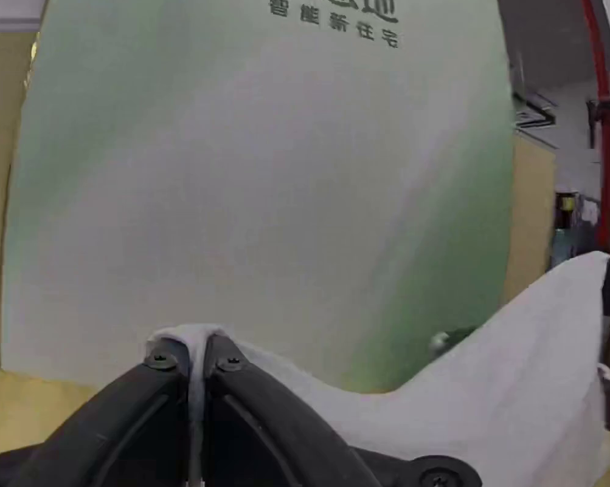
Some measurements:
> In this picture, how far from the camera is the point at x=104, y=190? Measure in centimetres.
47.7
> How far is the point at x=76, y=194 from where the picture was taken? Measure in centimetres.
45.8
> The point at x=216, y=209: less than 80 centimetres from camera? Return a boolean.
true
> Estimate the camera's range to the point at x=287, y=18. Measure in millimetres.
566
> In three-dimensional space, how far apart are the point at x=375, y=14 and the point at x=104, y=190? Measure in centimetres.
65.9
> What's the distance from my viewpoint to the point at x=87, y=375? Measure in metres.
0.505
